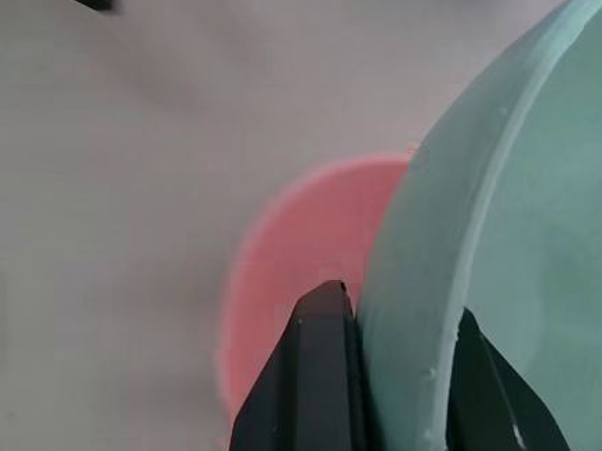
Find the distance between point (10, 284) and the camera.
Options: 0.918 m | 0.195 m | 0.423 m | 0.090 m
0.195 m
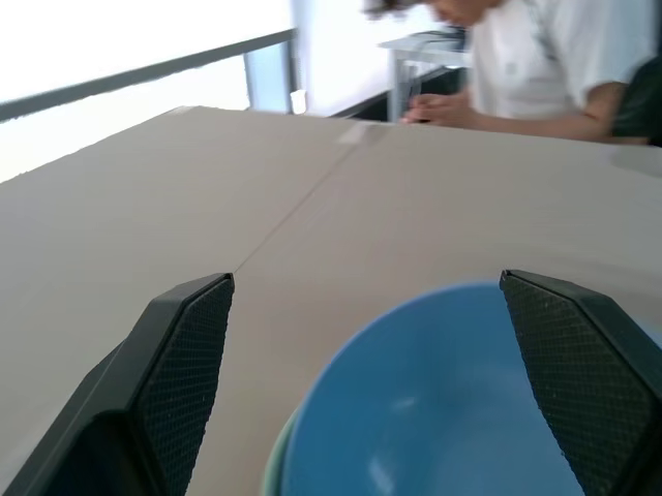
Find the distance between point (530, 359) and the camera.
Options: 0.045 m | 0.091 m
0.091 m
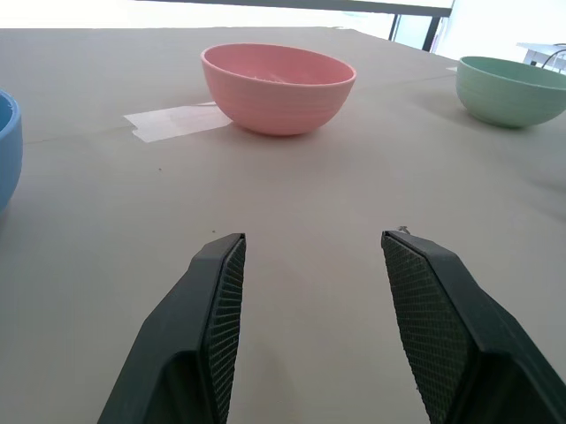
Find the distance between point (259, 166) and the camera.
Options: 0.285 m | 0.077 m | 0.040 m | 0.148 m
0.285 m
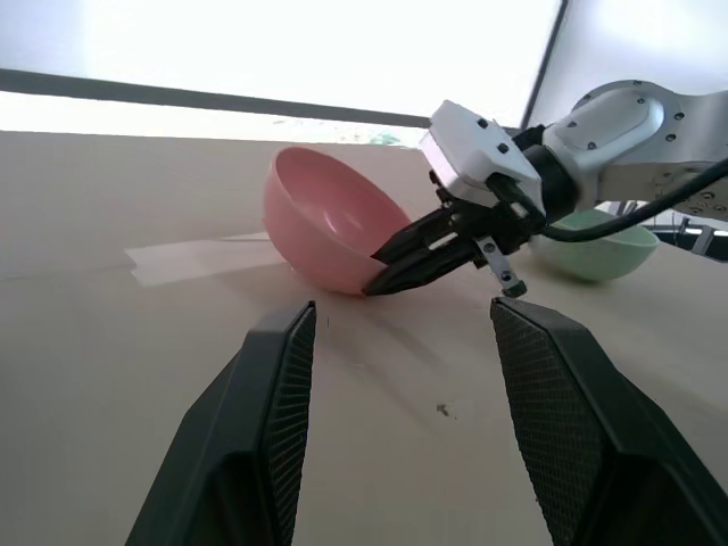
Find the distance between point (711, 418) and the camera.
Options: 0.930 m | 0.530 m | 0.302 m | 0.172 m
0.302 m
